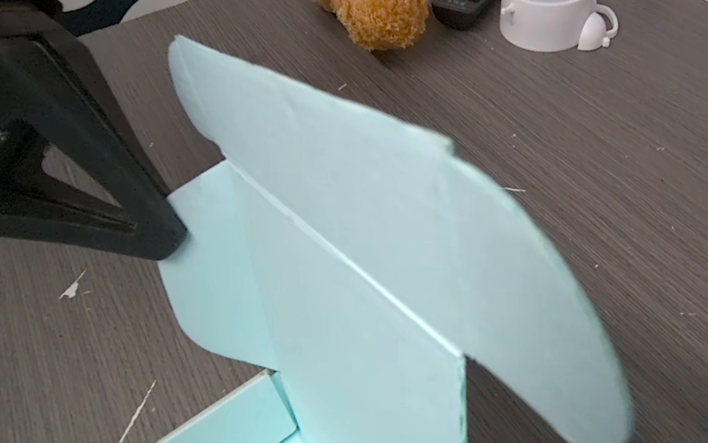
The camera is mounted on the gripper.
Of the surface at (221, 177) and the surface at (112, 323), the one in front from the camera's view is the surface at (221, 177).
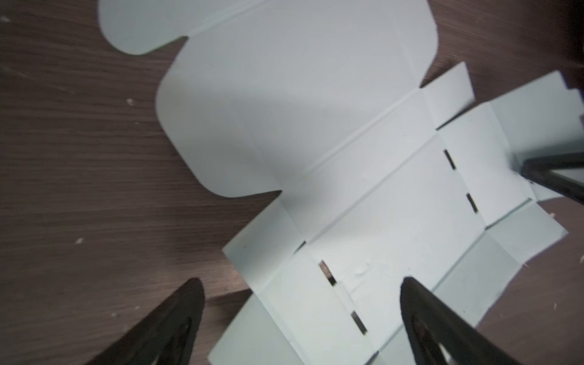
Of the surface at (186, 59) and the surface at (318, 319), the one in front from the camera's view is the surface at (186, 59).
